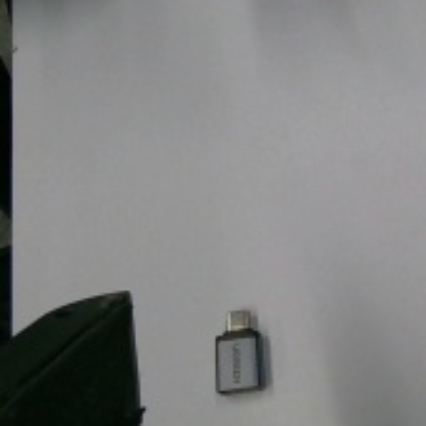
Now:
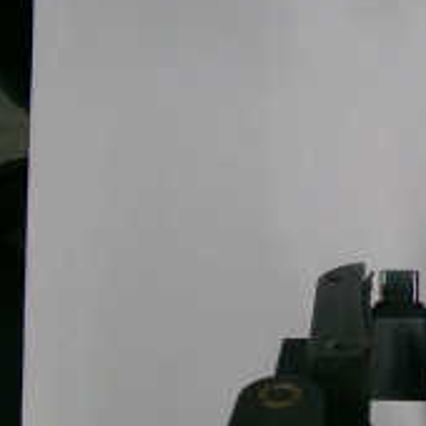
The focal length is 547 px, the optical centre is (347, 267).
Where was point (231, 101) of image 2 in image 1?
[182, 156]
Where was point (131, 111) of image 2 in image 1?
[99, 173]
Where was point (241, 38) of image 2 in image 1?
[187, 108]
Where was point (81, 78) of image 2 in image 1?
[55, 152]
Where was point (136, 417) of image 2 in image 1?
hidden
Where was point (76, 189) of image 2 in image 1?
[55, 239]
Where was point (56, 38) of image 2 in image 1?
[33, 123]
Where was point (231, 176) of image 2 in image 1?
[186, 213]
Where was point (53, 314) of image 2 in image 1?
hidden
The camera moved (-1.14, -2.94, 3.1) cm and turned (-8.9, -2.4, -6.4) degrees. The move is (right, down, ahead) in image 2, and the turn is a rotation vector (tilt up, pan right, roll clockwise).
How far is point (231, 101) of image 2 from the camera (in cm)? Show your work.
In image 1: (182, 156)
Lens distortion: small
With the camera's turn undone = (182, 156) rotated by (8.9, 2.4, 6.4) degrees = (218, 48)
Parallax in y = 48 - 101 = -53 px
Pixels from centre = 48 - 267 = -219 px
Depth = (focal length * move down - pixels from centre * move ahead) / parallax = (547 * (-2.94) - (-219) * 3.1) / (-53) = (-1608.18 - (-678.9)) / (-53) = -929.28 / (-53) = 17.5 cm
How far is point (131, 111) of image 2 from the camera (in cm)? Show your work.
In image 1: (99, 173)
Lens distortion: small
With the camera's turn undone = (99, 173) rotated by (8.9, 2.4, 6.4) degrees = (133, 58)
Parallax in y = 58 - 111 = -53 px
Pixels from centre = 58 - 267 = -209 px
Depth = (focal length * move down - pixels from centre * move ahead) / parallax = (547 * (-2.94) - (-209) * 3.1) / (-53) = (-1608.18 - (-647.9)) / (-53) = -960.28 / (-53) = 18.1 cm
